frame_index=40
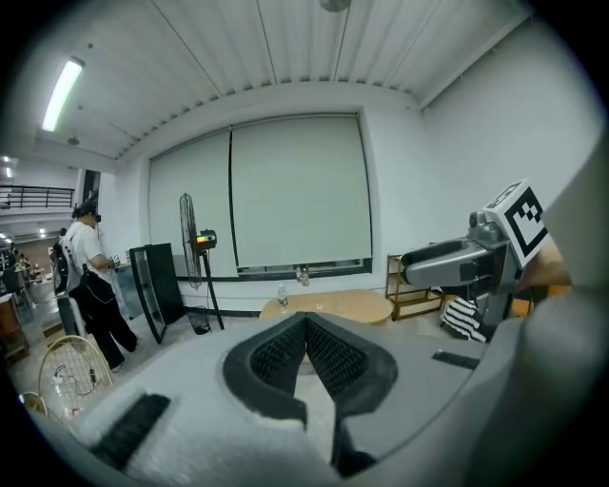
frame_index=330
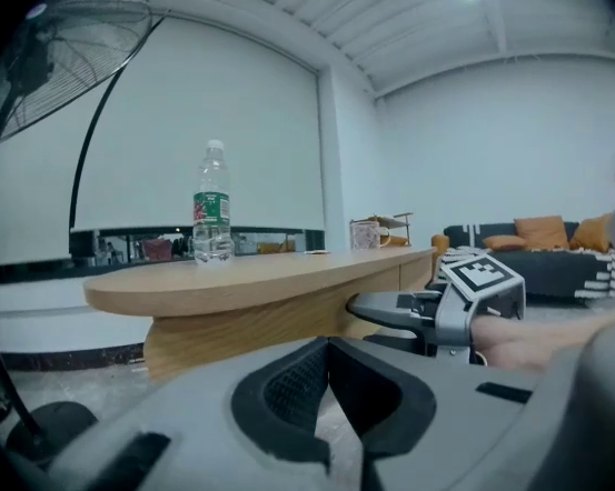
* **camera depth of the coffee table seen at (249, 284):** 0.1 metres
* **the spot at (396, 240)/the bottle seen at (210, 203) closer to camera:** The bottle seen at (210, 203)
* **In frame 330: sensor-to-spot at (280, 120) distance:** 1.3 metres
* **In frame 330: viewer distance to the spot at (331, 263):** 0.2 metres
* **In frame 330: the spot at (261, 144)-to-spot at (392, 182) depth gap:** 0.9 metres
